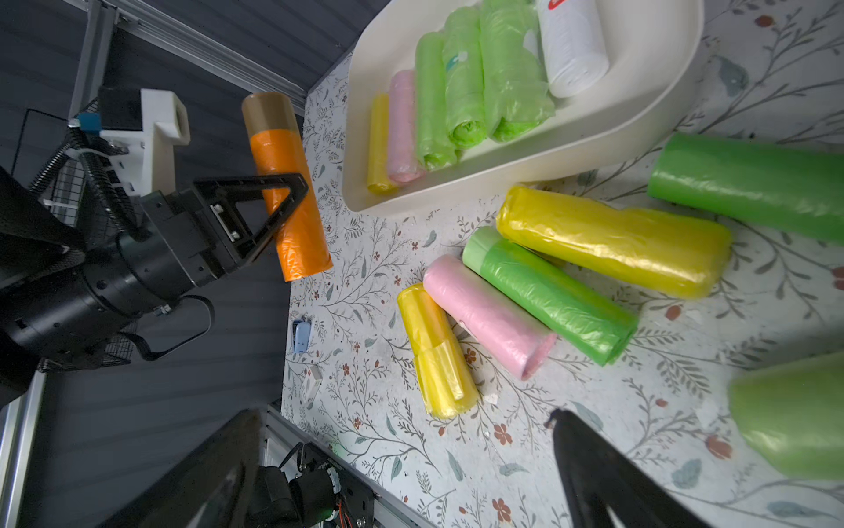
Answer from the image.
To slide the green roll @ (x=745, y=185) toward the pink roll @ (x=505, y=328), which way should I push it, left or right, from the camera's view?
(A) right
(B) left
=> B
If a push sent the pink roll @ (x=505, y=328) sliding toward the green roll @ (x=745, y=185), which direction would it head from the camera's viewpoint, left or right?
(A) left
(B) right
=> B
